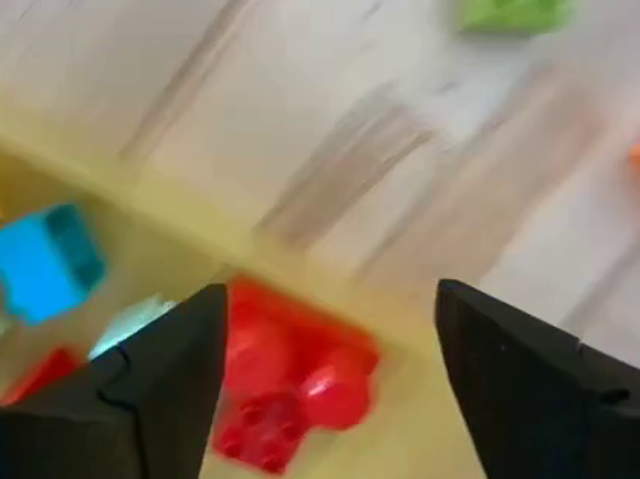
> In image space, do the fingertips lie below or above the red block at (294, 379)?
Above.
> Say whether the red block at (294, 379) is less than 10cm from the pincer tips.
Yes.
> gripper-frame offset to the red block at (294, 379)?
0.9cm to the left, 6.0cm down, 5.0cm forward.
